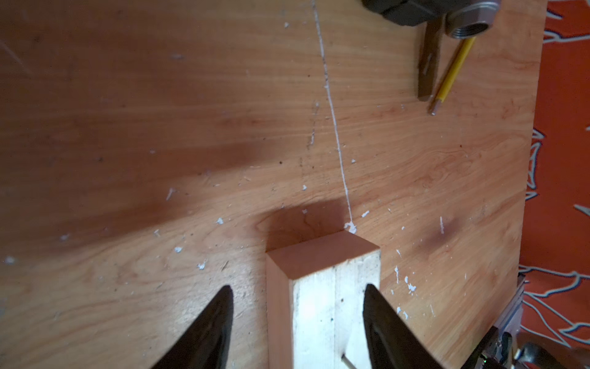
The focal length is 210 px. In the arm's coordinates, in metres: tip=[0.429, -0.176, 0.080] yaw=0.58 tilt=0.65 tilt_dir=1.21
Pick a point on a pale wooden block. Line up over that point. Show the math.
Pale wooden block: pixel (320, 272)
Going straight down, the gripper lands at: (253, 246)
Error right in the picture: about 0.032 m
Error up in the picture: about -0.010 m
Picture right, in the arm's axes = (cos(yaw), sin(yaw)) = (cos(0.58), sin(0.58)) = (0.836, 0.548)
Picture up, in the arm's axes = (-sin(yaw), cos(yaw)) = (-0.548, 0.836)
Move = error right * picture right + error up * picture up = 0.032 * (0.836, 0.548) + (-0.010) * (-0.548, 0.836) = (0.032, 0.009) m
Goal = tip + move = (0.429, -0.176) + (0.032, 0.009) = (0.461, -0.167) m
Length of the move = sqrt(0.032^2 + 0.009^2) = 0.033 m
Lined up before moving (within 0.02 m)? 0.033 >= 0.02, so no
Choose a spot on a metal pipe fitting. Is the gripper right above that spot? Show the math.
Metal pipe fitting: pixel (470, 21)
Going straight down, the gripper lands at: (253, 246)
Error right in the picture: about 0.222 m
Error up in the picture: about 0.188 m
Picture right, in the arm's axes = (cos(yaw), sin(yaw)) = (cos(0.58), sin(0.58)) = (0.836, 0.548)
Picture up, in the arm's axes = (-sin(yaw), cos(yaw)) = (-0.548, 0.836)
Move = error right * picture right + error up * picture up = 0.222 * (0.836, 0.548) + 0.188 * (-0.548, 0.836) = (0.083, 0.279) m
Goal = tip + move = (0.429, -0.176) + (0.083, 0.279) = (0.512, 0.103) m
Length of the move = sqrt(0.083^2 + 0.279^2) = 0.291 m
Lined up (within 0.02 m)? 0.291 >= 0.02, so no
